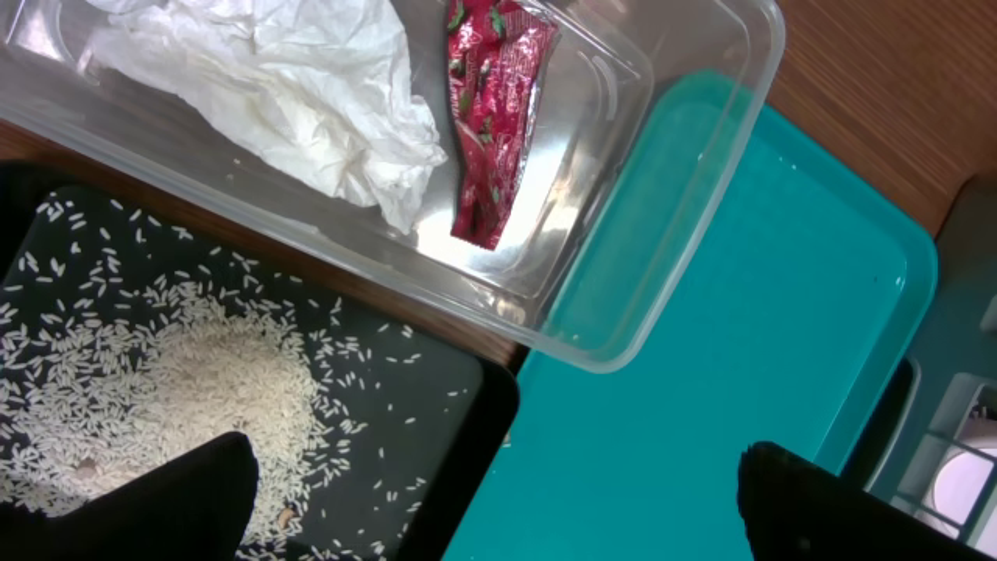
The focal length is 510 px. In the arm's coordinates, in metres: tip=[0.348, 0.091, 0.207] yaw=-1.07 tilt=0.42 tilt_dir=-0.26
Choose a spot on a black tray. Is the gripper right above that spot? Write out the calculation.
Black tray: at (441, 449)
Where the gripper would land: (391, 287)
Error right in the image: about 0.030 m
Error up in the image: about -0.107 m
Image right, in the arm's axes = (cos(yaw), sin(yaw)) = (cos(-1.07), sin(-1.07)) = (0.480, -0.877)
Image up, in the arm's axes = (-sin(yaw), cos(yaw)) = (0.877, 0.480)
Move = error right * image right + error up * image up = 0.030 * (0.480, -0.877) + (-0.107) * (0.877, 0.480) = (-0.079, -0.078) m
Goal = tip + move = (0.348, 0.091) + (-0.079, -0.078) = (0.269, 0.013) m
Distance to move = sqrt((-0.079)^2 + (-0.078)^2) = 0.111 m
Lined up (within 0.02 m)? 0.111 >= 0.02, so no
